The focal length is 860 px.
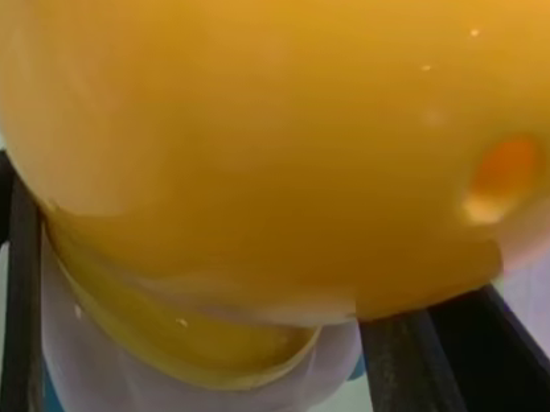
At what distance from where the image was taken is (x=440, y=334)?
0.11m

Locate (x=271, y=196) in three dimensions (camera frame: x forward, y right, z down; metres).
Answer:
(0.074, -0.001, -0.001)

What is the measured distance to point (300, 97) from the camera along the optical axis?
0.07m

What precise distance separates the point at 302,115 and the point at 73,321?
0.08 m

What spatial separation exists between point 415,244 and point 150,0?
3.2 centimetres

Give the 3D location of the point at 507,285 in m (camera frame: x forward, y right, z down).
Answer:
(0.191, 0.048, 0.017)

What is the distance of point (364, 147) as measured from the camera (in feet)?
0.23

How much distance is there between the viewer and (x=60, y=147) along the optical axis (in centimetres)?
8.2

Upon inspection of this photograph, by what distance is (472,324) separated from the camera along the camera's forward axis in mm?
106

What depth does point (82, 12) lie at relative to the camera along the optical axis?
2.87 inches

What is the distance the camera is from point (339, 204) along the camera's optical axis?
0.07 meters

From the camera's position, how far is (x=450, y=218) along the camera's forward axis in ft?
0.25

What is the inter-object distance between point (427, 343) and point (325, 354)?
4.6 centimetres

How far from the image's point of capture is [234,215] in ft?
0.25

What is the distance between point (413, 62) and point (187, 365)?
7.5 centimetres

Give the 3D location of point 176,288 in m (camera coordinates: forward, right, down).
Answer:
(0.089, -0.011, 0.009)

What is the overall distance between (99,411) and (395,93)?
96 mm
